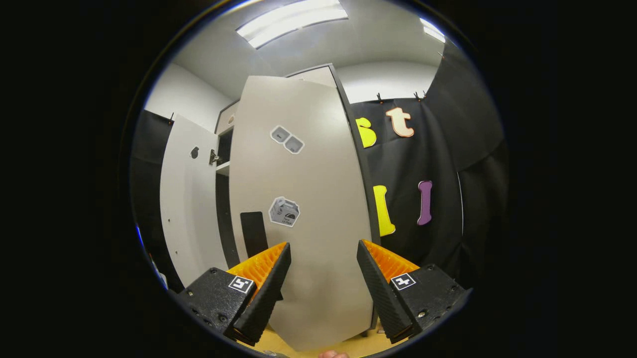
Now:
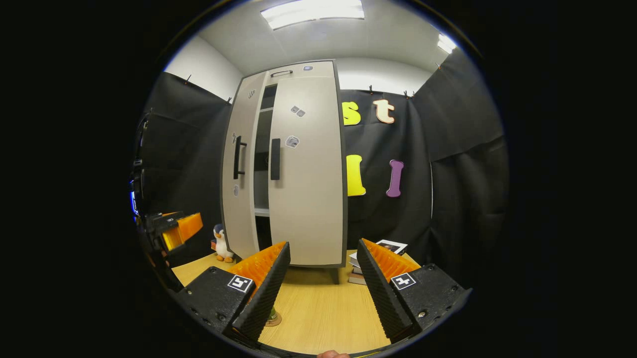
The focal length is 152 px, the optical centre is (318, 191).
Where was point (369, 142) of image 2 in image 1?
[391, 165]
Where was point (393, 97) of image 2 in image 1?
[405, 103]
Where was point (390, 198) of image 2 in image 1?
[422, 225]
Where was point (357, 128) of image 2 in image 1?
[375, 150]
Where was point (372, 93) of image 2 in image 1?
[382, 102]
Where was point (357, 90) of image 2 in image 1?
[365, 102]
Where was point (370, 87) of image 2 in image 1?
[378, 96]
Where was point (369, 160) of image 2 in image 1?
[395, 188]
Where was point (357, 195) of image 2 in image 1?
[387, 234]
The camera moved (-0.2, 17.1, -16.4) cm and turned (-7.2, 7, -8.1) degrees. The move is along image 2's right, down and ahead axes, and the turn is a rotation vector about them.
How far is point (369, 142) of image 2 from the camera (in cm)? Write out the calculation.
Same point in image 1: (391, 165)
Lens distortion: too large to triangulate
Estimated depth ≈ 99.4 cm
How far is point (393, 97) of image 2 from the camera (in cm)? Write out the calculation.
Same point in image 1: (405, 103)
Lens distortion: too large to triangulate
Estimated depth ≈ 93.0 cm
